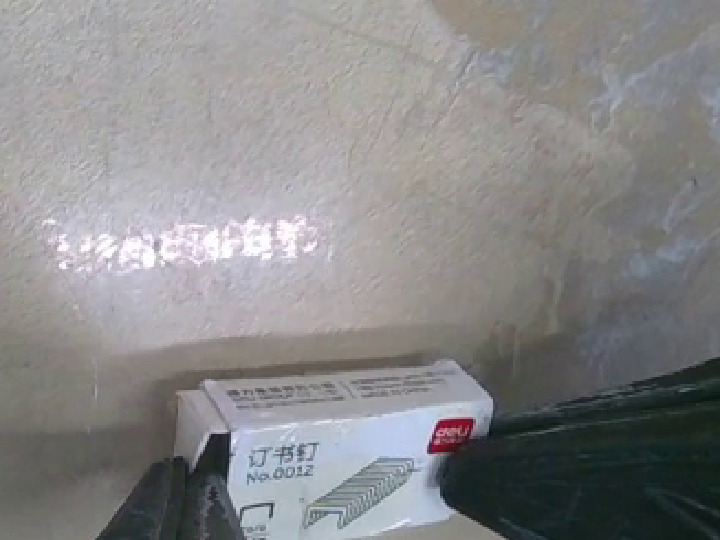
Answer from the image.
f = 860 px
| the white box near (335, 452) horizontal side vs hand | right |
